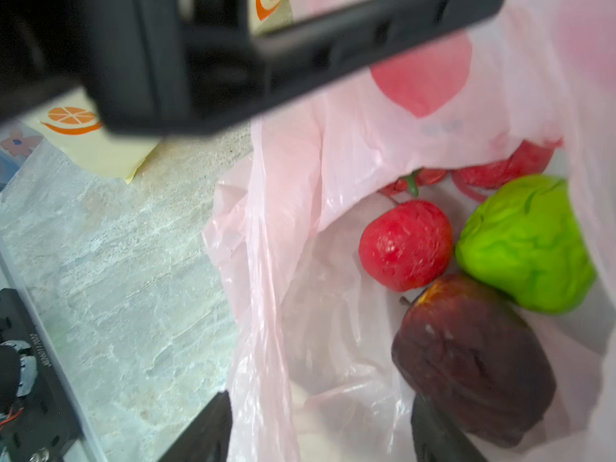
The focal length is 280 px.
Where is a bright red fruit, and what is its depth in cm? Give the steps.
Location: (407, 240)
Edge pixels: (367, 272), (449, 223)
Apparent size = √((449 - 367)² + (272 - 223)²) = 96 px
Actual size ≈ 6.1 cm
Depth = focal length × actual size / apparent size = 280 × 6.1 / 96 = 17.8 cm
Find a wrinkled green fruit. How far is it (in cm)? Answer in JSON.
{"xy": [521, 250], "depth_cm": 14.7}
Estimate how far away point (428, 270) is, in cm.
17.8
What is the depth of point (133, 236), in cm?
30.2
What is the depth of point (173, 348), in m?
0.258
